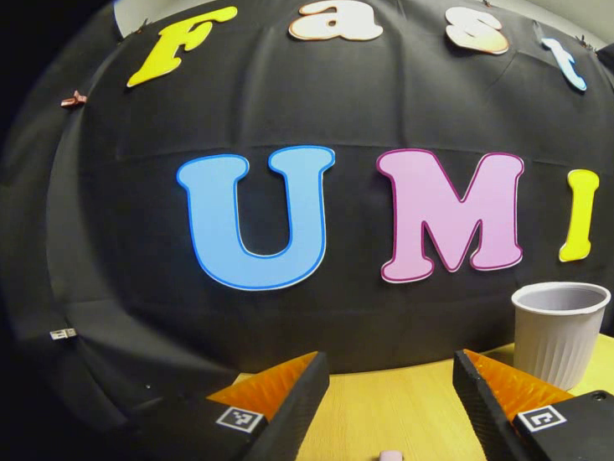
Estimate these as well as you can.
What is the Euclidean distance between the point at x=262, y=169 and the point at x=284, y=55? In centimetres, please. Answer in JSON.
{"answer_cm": 30.6}
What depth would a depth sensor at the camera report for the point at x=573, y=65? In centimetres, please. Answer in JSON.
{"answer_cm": 37.5}
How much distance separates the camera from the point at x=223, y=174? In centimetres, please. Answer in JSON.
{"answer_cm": 50.4}
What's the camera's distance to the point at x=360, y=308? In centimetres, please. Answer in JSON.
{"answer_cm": 51.6}
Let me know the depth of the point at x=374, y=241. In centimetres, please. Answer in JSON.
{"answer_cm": 49.4}
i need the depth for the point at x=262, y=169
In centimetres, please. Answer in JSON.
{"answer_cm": 50.1}
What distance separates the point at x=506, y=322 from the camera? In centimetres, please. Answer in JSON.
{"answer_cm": 48.2}
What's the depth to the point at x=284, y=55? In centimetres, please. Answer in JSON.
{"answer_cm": 48.3}
